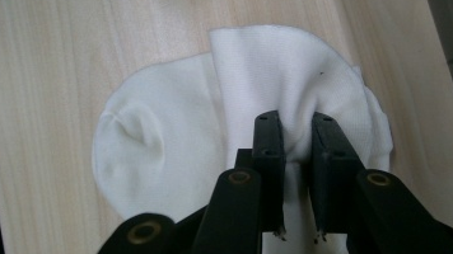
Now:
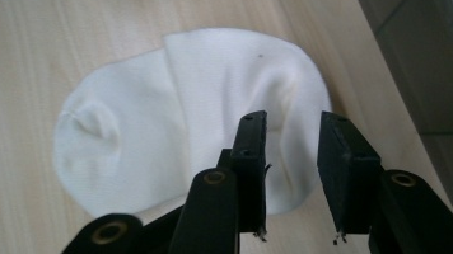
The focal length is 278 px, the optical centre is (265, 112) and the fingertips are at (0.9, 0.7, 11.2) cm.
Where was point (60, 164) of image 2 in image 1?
[101, 169]
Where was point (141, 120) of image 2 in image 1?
[187, 129]
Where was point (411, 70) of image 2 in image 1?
out of view
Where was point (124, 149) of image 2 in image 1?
[167, 159]
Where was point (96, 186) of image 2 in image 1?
[137, 196]
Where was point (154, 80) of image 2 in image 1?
[203, 86]
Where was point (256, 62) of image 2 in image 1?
[312, 76]
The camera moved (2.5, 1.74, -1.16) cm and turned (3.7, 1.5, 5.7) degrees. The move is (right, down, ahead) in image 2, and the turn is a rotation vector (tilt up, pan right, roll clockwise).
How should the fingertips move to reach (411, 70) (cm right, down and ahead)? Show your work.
Match in image 1: out of view, so can't triangulate
Depth ≈ 12.9 cm
Right of the camera = (x - centre x) · depth / focal length = (411 - 265) · 12.9 / 278 = 6.8 cm
Down from the camera = (y - centre y) · depth / focal length = (70 - 112) · 12.9 / 278 = -1.9 cm
From the fingertips = (right, down, depth) - fingertips = (6.8, -1.9, 12.9) - (0.9, 0.7, 11.2) = (5.9, -2.6, 1.7) cm
Is that point where the fingertips would close? no
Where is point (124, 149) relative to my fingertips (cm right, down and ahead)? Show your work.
Match in image 1: (167, 159)
Lens distortion: small
Without the rotation = (167, 159) rotated by (-3.7, -1.5, -5.7) degrees = (163, 188)
Disparity in x = 163 - 124 = 39 px
Pixels from centre = 163 - 265 = -102 px
Depth = (focal length · move right - pixels from centre · move ahead) / disparity = (278 · 2.5 - (-102) · (-1.16)) / 39 = (695 - 118.32) / 39 = 576.68 / 39 = 14.8 cm
Right of the camera = (x - centre x) · depth / focal length = (124 - 265) · 14.8 / 278 = -7.5 cm
Down from the camera = (y - centre y) · depth / focal length = (149 - 112) · 14.8 / 278 = 2.0 cm
From the fingertips = (right, down, depth) - fingertips = (-7.5, 2.0, 14.8) - (0.9, 0.7, 11.2) = (-8.4, 1.3, 3.6) cm
Is that point where the fingertips would close? no
